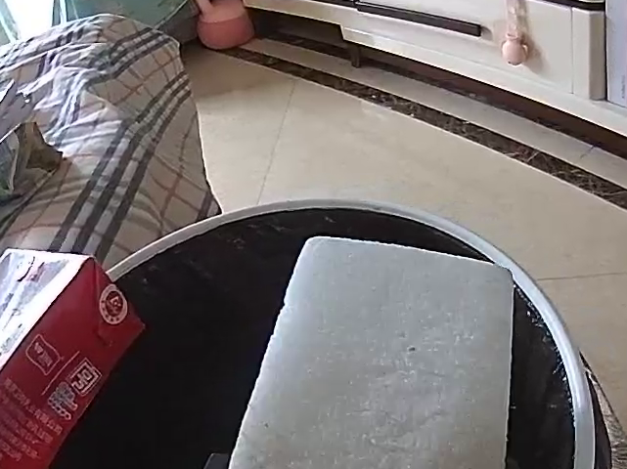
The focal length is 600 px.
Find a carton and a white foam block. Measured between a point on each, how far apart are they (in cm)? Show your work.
Carton: pixel (22, 397), depth ≈ 13.6 cm
White foam block: pixel (384, 426), depth ≈ 10.6 cm
Gap in the image plane ≈ 9.0 cm
Depth gap = 13.6 - 10.6 = 3.0 cm
Distance = √(gap in the image plane² + depth gap²) = √(9.0² + 3.0²) = 9.5 cm
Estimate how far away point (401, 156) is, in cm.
113.8
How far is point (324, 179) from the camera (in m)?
1.139
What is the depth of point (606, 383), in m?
0.724
